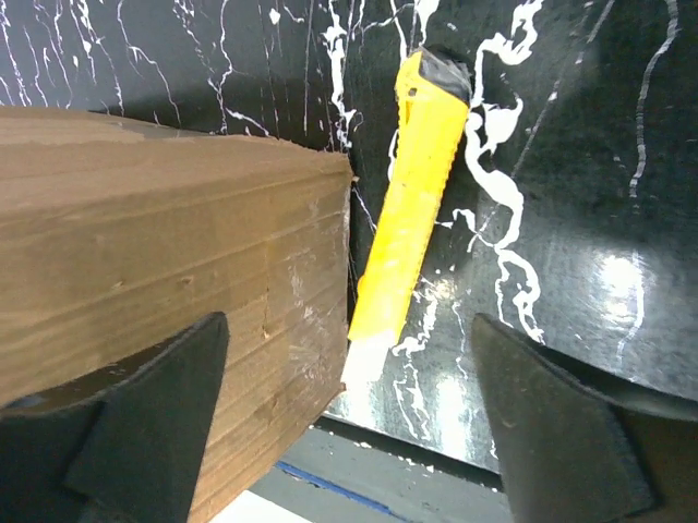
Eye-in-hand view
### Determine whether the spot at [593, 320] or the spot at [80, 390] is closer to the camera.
the spot at [80, 390]

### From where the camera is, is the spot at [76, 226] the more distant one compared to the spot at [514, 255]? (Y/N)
N

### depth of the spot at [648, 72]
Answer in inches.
5.8 inches

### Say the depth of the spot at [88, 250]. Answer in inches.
4.5 inches

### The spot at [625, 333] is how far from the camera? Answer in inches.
7.3 inches

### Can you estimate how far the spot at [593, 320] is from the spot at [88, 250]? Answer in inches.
7.7 inches

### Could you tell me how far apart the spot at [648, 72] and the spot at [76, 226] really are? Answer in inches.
7.4 inches

